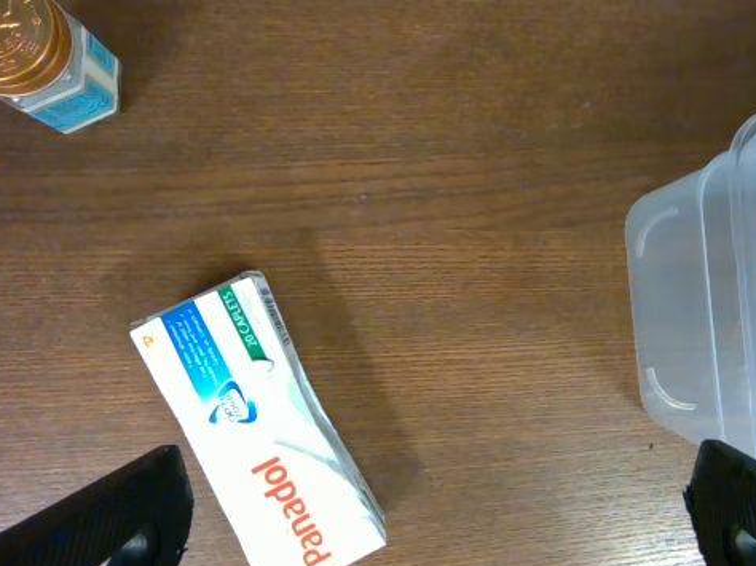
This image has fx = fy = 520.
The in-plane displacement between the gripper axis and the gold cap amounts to 14.5 cm to the left and 7.2 cm up.
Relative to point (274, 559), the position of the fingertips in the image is higher.
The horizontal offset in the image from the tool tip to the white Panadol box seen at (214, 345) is 8.4 cm to the left.
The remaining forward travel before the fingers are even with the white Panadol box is 9.1 cm.
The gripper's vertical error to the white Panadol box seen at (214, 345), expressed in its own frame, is 3.0 cm down.
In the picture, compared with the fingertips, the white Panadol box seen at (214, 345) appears higher.
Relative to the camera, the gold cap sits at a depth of 16.9 cm.
